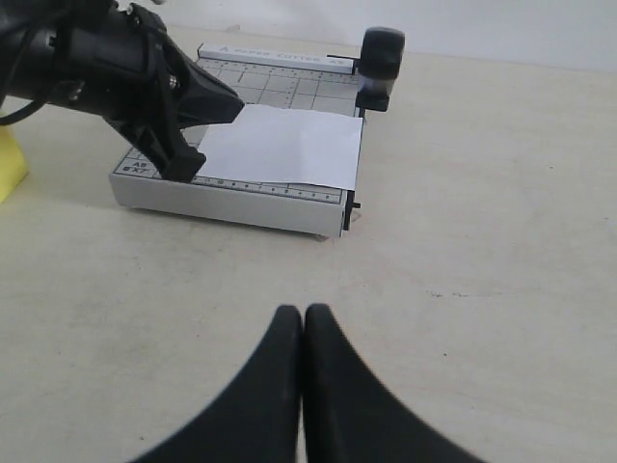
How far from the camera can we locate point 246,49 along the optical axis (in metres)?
0.51

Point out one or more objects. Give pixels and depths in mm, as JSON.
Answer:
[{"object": "paper", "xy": [284, 145], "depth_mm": 390}]

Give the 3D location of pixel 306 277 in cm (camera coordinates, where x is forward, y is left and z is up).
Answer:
(33.9, -0.2, -5.2)

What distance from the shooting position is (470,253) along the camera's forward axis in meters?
0.36

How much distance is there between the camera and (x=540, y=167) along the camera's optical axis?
1.456 ft

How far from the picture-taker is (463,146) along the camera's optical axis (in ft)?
1.53

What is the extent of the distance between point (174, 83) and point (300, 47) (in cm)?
34.9

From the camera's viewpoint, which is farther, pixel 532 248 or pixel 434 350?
pixel 532 248

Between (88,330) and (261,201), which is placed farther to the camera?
(261,201)

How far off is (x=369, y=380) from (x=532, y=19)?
23.96 inches

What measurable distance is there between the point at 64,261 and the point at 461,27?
1.685ft

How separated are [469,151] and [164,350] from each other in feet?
1.07

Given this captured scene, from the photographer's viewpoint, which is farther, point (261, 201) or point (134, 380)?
point (261, 201)

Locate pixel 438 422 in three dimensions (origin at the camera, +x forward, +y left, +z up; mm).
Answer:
(267, -75, -120)

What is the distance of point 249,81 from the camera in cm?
47.3

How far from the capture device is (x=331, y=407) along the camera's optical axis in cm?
7.4

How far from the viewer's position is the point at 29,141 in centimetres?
44.8

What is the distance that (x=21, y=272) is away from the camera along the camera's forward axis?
1.098 feet
